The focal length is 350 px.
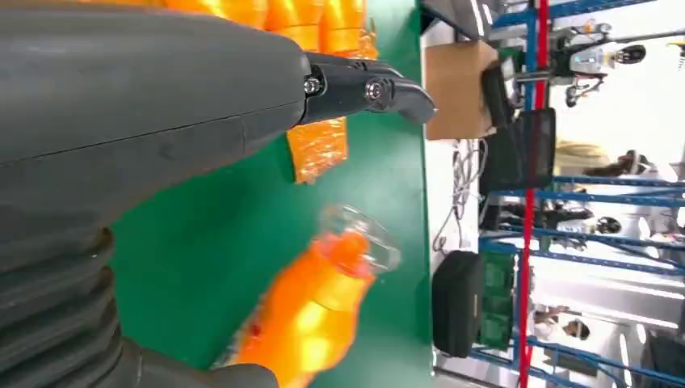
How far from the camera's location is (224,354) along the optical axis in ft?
1.26

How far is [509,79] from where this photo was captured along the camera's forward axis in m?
0.81

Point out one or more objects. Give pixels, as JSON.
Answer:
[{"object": "bottle", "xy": [315, 307]}]
